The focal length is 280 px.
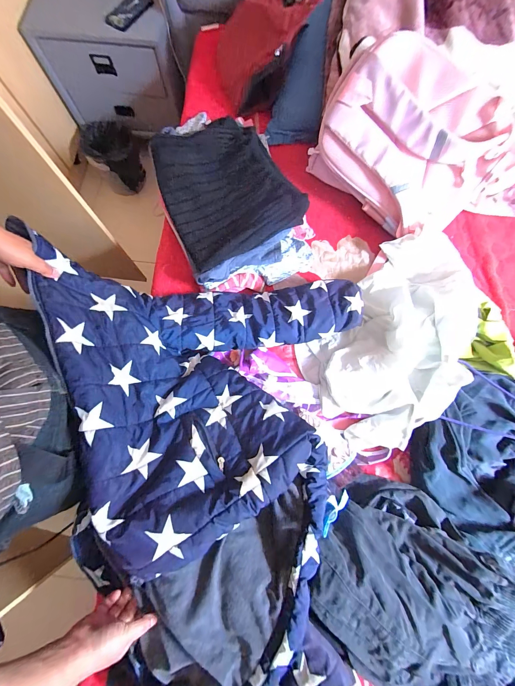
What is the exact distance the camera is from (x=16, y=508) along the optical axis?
0.31 metres

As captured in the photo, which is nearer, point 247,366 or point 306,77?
point 247,366

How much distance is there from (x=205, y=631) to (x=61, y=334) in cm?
47.6

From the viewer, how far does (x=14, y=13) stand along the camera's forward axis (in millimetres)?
875

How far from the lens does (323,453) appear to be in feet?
1.70

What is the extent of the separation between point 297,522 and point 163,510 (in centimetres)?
21.8

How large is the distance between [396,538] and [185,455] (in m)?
0.41

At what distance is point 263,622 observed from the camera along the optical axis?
405 mm

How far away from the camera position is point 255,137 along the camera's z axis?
75.4cm

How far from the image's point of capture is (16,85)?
3.242 feet

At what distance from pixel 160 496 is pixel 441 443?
532 mm

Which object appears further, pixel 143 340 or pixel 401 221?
pixel 401 221

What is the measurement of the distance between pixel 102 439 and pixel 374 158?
31.43 inches

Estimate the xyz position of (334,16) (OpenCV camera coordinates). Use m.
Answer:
(0.202, -0.851, 0.742)

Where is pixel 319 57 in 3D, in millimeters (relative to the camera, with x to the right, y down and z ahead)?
(161, -750, 746)

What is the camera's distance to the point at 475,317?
0.62 metres

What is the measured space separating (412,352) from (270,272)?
1.226 feet

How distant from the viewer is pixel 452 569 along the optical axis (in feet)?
1.59

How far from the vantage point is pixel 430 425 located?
58.8cm

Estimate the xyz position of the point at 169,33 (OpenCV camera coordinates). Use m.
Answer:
(-0.293, -1.034, 0.950)

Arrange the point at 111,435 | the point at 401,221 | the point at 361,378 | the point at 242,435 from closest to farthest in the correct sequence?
the point at 111,435 < the point at 242,435 < the point at 361,378 < the point at 401,221

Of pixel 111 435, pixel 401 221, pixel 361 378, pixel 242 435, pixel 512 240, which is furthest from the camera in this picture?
pixel 512 240

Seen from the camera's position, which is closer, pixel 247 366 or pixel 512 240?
pixel 247 366
